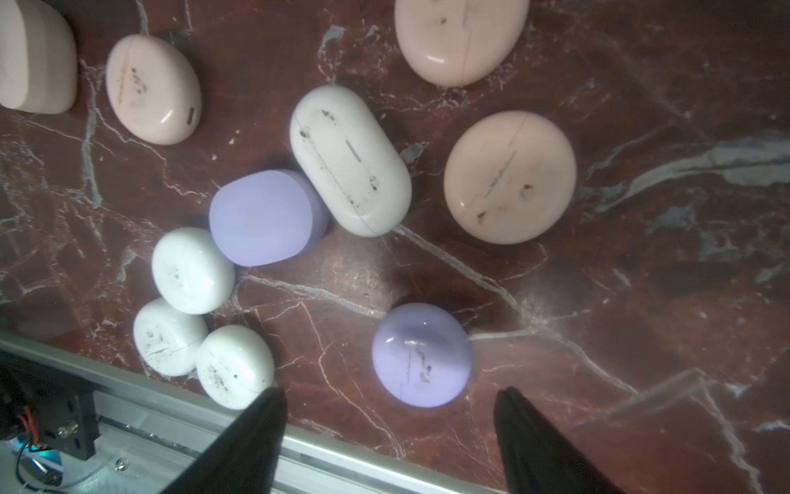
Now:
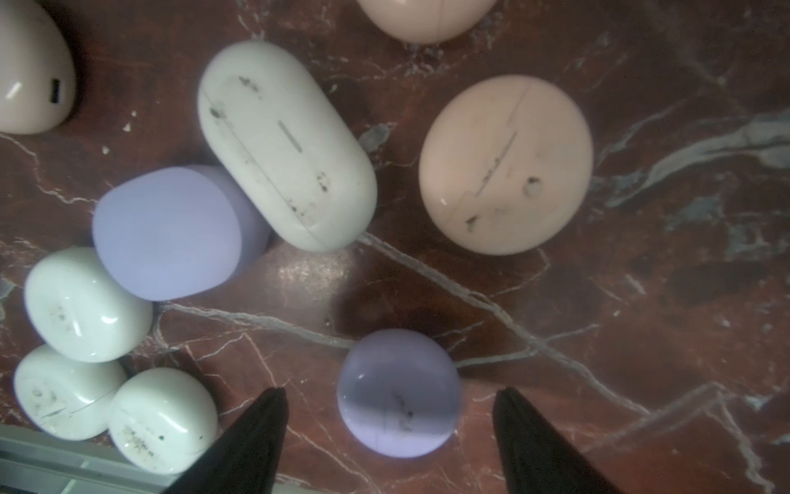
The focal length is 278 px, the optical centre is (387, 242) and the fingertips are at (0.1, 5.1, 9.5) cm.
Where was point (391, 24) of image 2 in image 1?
[427, 73]
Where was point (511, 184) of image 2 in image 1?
[511, 189]
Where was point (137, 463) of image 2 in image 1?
[213, 397]
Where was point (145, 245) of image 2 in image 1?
[244, 225]
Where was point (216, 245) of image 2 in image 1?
[294, 226]
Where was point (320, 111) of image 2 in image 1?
[374, 134]
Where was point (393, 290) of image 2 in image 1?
[420, 272]
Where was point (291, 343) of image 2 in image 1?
[336, 312]
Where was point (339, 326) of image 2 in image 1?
[375, 299]
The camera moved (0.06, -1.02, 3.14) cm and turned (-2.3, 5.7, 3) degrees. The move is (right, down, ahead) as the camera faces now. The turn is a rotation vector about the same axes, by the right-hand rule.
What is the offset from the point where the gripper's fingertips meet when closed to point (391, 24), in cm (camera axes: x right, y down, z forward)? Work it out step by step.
In image 1: (427, 73)
Lens distortion: small
Without the rotation = (427, 73) rotated by (2.3, -5.7, -3) degrees = (390, 58)
Parallax in y = 58 − 24 = 34 px
Pixels from centre = 58 − 242 = -184 px
Depth = (focal length × move down − pixels from centre × move ahead) / parallax = (278 × (-1.02) − (-184) × 3.14) / 34 = (-283.56 − (-577.76)) / 34 = 294.2 / 34 = 8.7 cm
Right of the camera ≈ 0.1 cm
Down from the camera ≈ -6.3 cm
From the fingertips = (right, down, depth) − fingertips = (0.1, -6.3, 8.7) − (0.1, 5.1, 9.5) = (0.0, -11.4, -0.8) cm
Between the fingers? no
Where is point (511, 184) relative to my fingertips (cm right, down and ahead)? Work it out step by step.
In image 1: (511, 189)
Lens distortion: small
Without the rotation = (511, 189) rotated by (2.3, -5.7, -3) degrees = (477, 174)
Parallax in x = 477 − 511 = -34 px
Pixels from centre = 477 − 387 = 90 px
Depth = (focal length × move right − pixels from centre × move ahead) / parallax = (278 × 0.06 − 90 × 3.14) / (-34) = (16.68 − 282.6) / (-34) = -265.92 / (-34) = 7.8 cm
Right of the camera = (x − centre x) × depth / focal length = (511 − 387) × 7.8 / 278 = 3.5 cm
Down from the camera = (y − centre y) × depth / focal length = (184 − 242) × 7.8 / 278 = -1.6 cm
From the fingertips = (right, down, depth) − fingertips = (3.5, -1.6, 7.8) − (0.1, 5.1, 9.5) = (3.4, -6.7, -1.7) cm
Between the fingers? no
